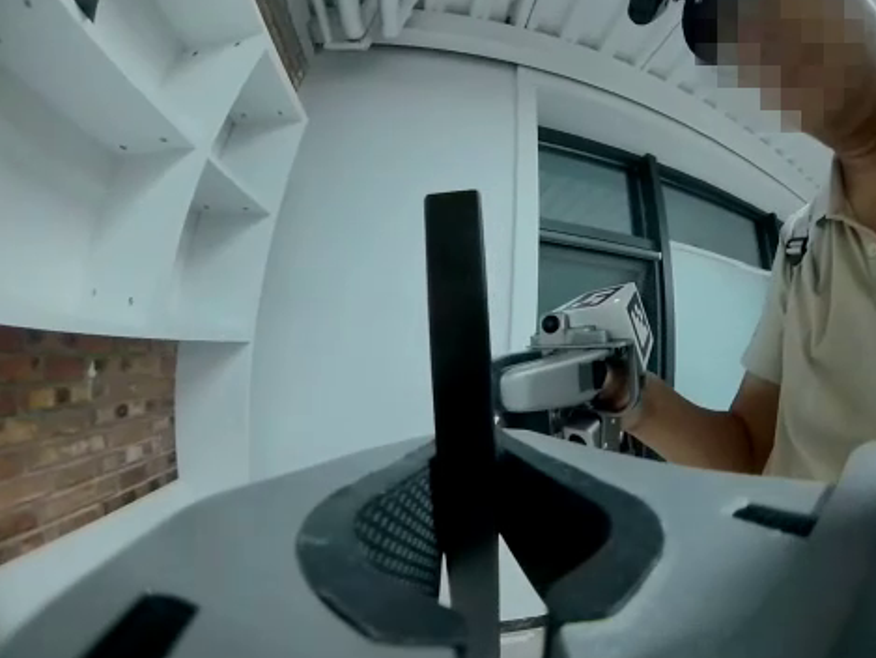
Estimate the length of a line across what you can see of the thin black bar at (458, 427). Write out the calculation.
Physical span ≈ 1.9 cm
Edges: (436, 428), (494, 426)
Span in the image = √((494 − 436)² + (428 − 426)²) = 58 px
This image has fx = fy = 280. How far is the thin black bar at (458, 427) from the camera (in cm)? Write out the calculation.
Depth = focal length × physical span / span in the image = 280 × 1.9 / 58 = 9.2 cm
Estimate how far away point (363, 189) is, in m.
0.991
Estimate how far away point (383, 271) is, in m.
0.958
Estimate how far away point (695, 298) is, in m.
1.474
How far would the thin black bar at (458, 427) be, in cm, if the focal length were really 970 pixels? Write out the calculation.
Depth = focal length × physical span / span in the image = 970 × 1.9 / 58 = 31.8 cm
